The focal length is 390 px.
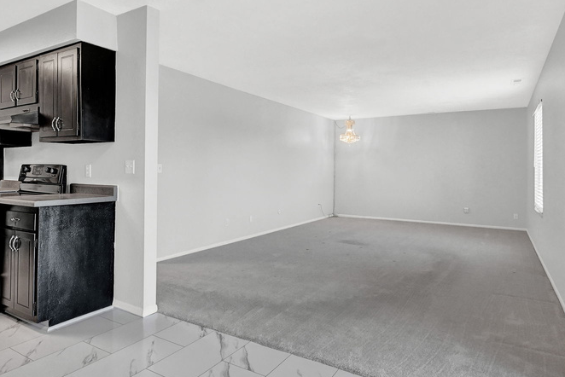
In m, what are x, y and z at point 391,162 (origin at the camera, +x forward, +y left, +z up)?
(9.30, -2.52, 0.63)

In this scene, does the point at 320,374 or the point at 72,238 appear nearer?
the point at 320,374

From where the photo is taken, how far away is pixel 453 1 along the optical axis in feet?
10.1

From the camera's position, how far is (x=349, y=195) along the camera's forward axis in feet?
32.4

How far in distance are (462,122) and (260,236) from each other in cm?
508

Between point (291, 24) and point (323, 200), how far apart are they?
20.8ft

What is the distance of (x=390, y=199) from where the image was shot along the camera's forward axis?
30.7ft

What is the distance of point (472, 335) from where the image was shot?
9.58 feet

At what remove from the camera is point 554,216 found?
3856 mm

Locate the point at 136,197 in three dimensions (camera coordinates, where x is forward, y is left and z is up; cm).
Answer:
(310, 118, -7)

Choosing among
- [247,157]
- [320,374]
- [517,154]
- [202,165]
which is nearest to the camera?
[320,374]

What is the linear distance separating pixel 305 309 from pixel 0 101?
3.56m

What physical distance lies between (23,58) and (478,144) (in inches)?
321

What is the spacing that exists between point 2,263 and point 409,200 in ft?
26.2

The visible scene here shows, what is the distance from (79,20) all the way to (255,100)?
3.98m

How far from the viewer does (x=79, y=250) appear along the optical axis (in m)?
3.00

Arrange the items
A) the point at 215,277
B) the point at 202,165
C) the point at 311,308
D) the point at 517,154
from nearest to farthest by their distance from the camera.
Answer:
the point at 311,308 → the point at 215,277 → the point at 202,165 → the point at 517,154

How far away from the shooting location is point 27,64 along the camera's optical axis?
11.4 ft

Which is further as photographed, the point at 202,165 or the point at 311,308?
the point at 202,165

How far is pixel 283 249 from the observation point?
585cm

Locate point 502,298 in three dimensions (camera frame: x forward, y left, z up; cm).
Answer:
(379, -202, -100)

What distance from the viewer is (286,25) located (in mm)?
3568

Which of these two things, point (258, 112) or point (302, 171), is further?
point (302, 171)
